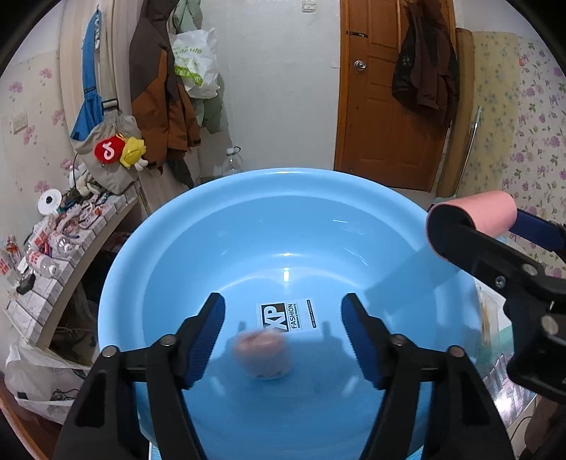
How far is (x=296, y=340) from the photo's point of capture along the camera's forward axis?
177 millimetres

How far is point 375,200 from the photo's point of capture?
0.196 m

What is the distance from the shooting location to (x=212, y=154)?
4.763ft

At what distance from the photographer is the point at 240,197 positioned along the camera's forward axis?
0.223 meters

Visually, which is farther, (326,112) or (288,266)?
(326,112)

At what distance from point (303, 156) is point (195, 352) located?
5.083 ft

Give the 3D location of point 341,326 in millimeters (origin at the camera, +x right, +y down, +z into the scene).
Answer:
(55, 81, 186)

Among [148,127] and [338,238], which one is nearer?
[338,238]

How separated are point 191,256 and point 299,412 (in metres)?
0.166

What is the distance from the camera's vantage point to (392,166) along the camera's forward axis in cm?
144.4

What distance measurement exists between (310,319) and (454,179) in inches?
67.11

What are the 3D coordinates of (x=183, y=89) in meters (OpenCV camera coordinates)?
(-0.425, -0.642, 0.697)

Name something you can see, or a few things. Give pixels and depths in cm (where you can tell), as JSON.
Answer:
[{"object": "small pink case", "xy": [263, 356]}, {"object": "pink cylinder", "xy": [488, 211]}, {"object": "blue basin", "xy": [170, 226], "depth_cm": 17.7}]

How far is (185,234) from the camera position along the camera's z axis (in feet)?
0.623

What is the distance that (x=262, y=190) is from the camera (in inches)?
8.94

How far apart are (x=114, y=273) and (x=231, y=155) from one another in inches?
53.60

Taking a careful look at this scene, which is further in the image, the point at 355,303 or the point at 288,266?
the point at 288,266

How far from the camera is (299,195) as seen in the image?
0.751 feet
